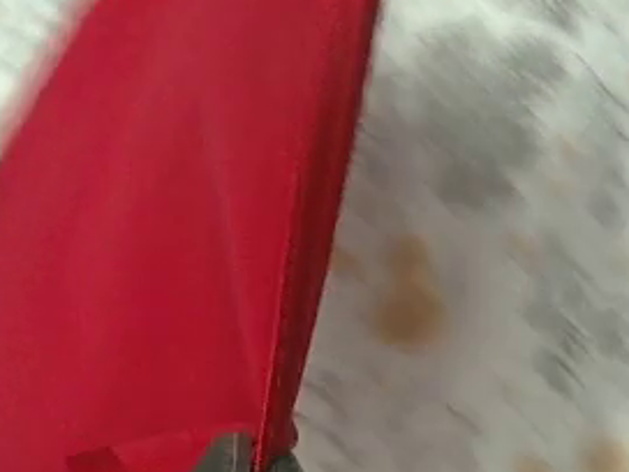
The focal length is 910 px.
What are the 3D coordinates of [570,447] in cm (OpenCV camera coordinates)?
(14.1, 11.7, 49.9)

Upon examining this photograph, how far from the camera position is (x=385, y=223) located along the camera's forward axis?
609 millimetres

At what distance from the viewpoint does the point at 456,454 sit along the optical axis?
20.09 inches

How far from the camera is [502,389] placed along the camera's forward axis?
20.71 inches

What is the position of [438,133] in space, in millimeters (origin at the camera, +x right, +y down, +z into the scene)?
(84, -69, 640)

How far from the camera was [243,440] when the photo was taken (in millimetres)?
139

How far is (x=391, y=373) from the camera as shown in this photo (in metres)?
0.548

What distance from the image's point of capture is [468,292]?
1.858 ft

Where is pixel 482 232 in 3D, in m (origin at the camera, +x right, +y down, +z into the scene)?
(0.106, -0.001, 0.588)

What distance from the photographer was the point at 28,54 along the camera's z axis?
79.1 cm

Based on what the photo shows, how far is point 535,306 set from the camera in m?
0.551

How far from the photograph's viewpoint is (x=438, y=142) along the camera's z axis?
0.635 metres
